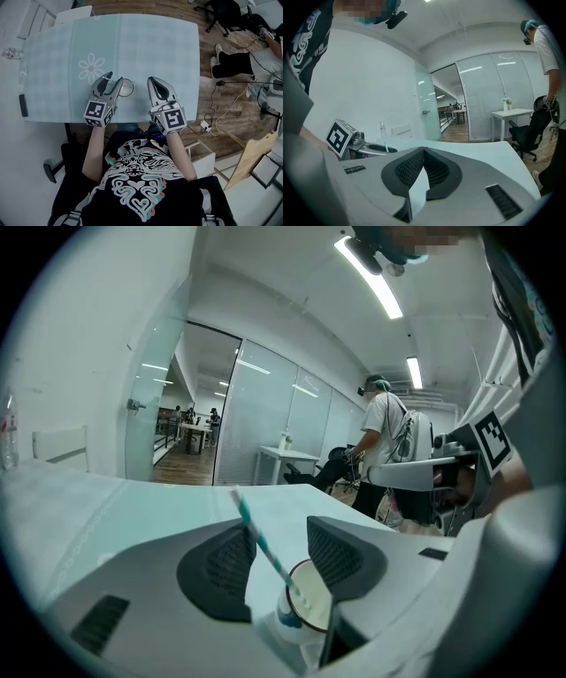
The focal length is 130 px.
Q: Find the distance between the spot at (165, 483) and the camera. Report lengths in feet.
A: 5.0 feet
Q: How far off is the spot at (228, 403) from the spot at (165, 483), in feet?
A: 4.9 feet
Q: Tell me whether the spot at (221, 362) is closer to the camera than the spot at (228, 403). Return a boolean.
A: false
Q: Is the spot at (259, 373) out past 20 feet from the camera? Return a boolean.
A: false
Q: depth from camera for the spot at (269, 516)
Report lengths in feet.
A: 1.2 feet
